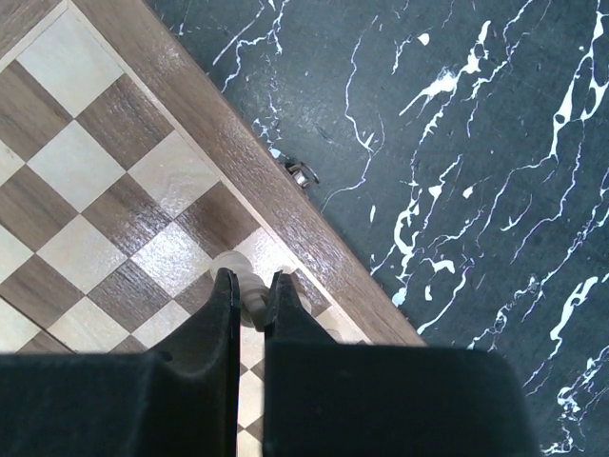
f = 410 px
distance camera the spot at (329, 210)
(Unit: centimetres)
Estimated at 23.7 centimetres.
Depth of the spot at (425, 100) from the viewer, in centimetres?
Approximately 22.7 centimetres.
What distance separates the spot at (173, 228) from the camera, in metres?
That's 0.197 metres.
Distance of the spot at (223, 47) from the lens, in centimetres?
Around 19.8 centimetres.
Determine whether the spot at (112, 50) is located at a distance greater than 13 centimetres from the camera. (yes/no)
yes
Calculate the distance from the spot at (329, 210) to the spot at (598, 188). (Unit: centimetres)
17.3 centimetres
